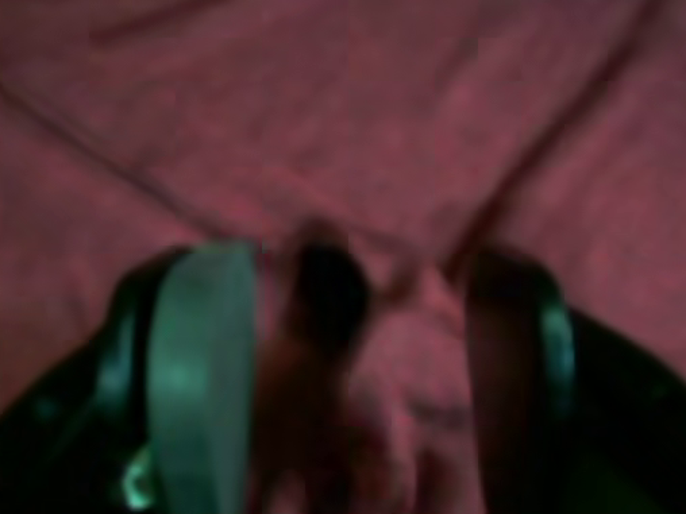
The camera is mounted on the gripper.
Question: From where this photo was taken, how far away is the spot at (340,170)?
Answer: about 19.1 centimeters

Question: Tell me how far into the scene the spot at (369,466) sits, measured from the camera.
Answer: about 17.0 centimeters

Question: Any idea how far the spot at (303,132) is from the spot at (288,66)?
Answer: about 1.9 centimeters

